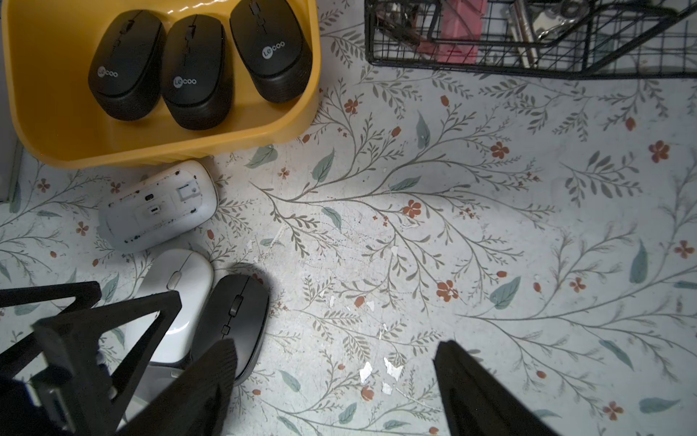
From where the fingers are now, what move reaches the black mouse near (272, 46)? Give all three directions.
Left 0.057 m, up 0.114 m, forward 0.180 m
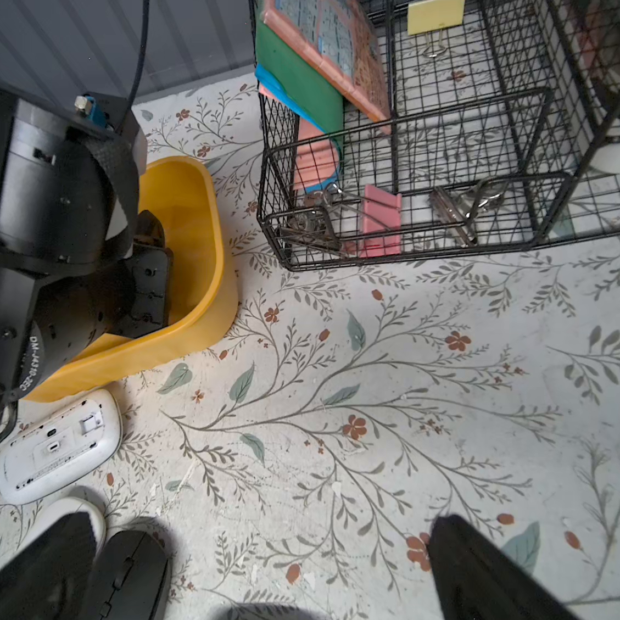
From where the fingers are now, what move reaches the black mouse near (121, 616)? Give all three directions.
Left 0.091 m, down 0.169 m, forward 0.067 m
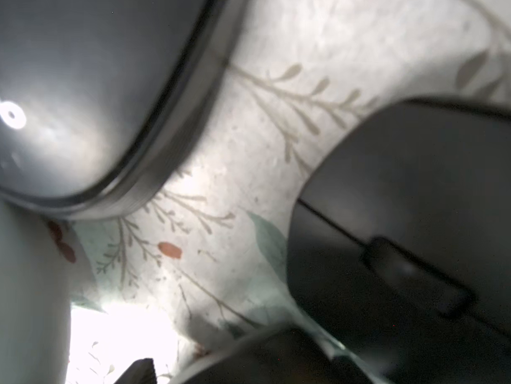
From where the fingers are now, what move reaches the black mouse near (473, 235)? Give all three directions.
Right 0.036 m, up 0.065 m, back 0.024 m
